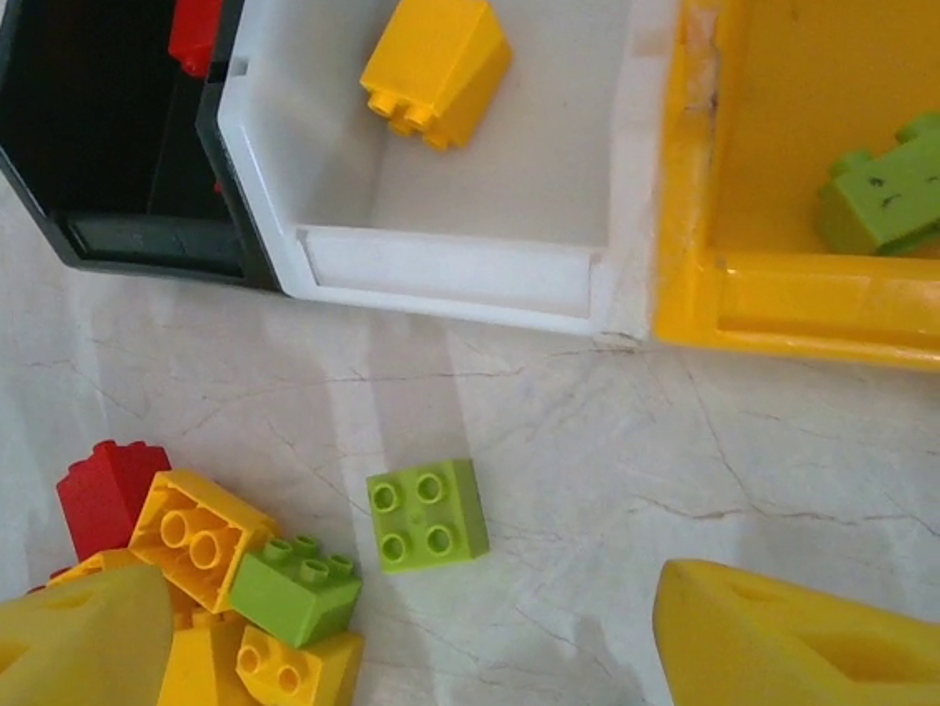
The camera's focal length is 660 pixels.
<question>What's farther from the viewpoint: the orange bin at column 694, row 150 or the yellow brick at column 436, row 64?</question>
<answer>Looks like the yellow brick.</answer>
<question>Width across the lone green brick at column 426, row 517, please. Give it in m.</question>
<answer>About 0.035 m across.</answer>
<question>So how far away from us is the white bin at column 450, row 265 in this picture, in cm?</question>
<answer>Roughly 19.1 cm from the viewpoint.</answer>
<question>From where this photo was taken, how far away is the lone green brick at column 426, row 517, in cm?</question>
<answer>Its depth is about 20.7 cm.</answer>
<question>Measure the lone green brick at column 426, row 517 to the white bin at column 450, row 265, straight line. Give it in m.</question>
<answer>0.079 m</answer>
